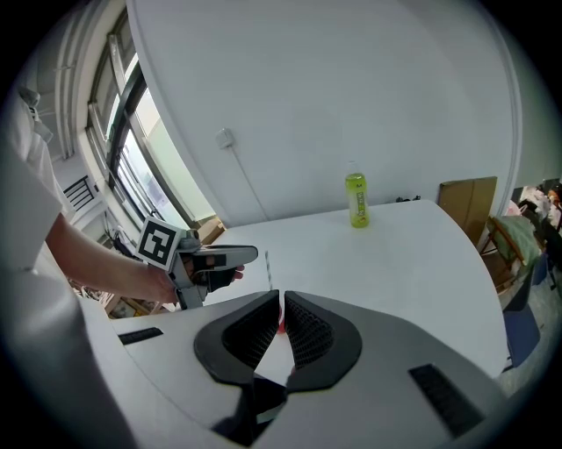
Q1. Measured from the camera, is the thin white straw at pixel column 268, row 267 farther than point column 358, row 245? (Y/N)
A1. Y

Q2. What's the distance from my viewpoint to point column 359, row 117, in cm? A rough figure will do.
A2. around 40cm

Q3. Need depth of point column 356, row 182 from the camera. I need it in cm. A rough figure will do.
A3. around 34cm

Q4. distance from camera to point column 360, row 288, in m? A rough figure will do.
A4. around 0.27m

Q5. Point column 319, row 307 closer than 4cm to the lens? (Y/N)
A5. N

